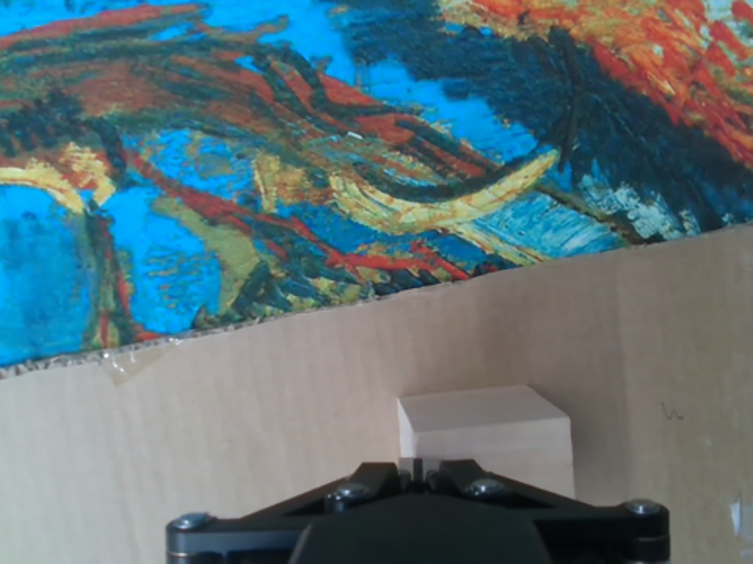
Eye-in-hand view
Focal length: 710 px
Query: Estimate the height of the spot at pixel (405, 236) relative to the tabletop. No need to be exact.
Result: roughly 0 cm
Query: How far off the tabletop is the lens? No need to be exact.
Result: roughly 31 cm
